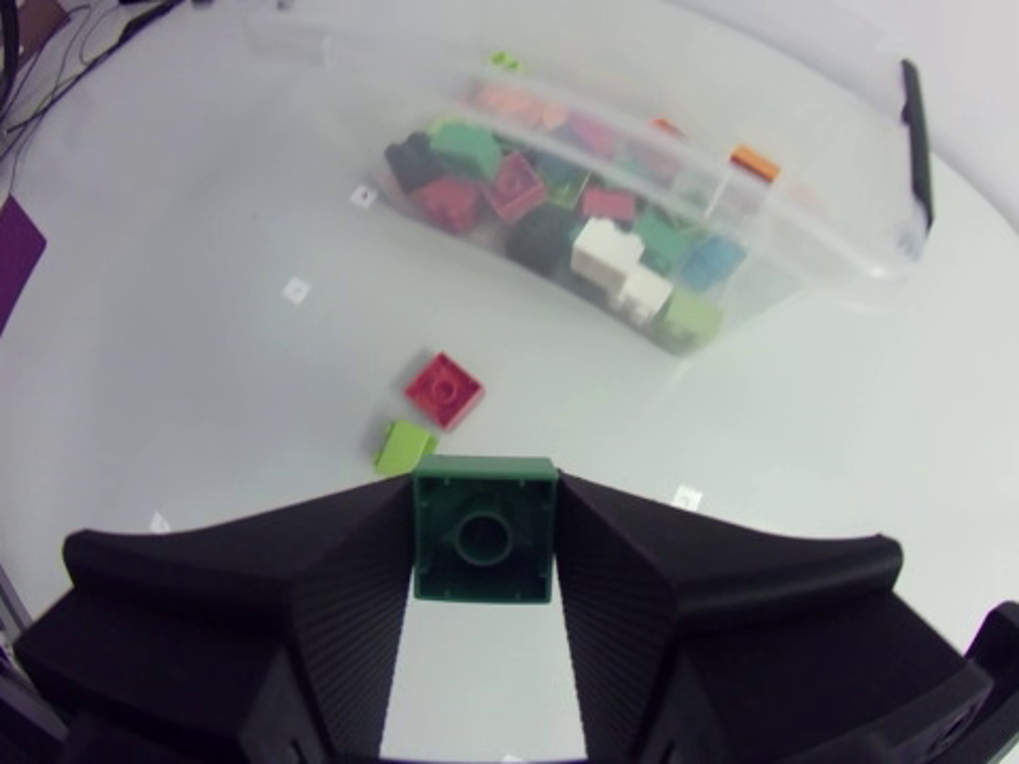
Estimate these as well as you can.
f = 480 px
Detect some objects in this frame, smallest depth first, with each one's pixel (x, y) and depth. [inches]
- lime green toy block: [482, 527], 3.7 in
- clear plastic storage box: [678, 172], 4.6 in
- blue toy block: [710, 262], 6.7 in
- red toy block: [597, 200], 7.0 in
- lime green toy block: [665, 247], 7.1 in
- lime green toy block: [465, 149], 7.6 in
- red toy block: [516, 189], 8.1 in
- white toy block: [603, 253], 8.5 in
- lime green toy block: [686, 321], 9.1 in
- white toy block: [644, 293], 9.1 in
- lime green toy block: [406, 444], 9.6 in
- red toy block: [453, 204], 10.2 in
- red toy block: [442, 391], 10.4 in

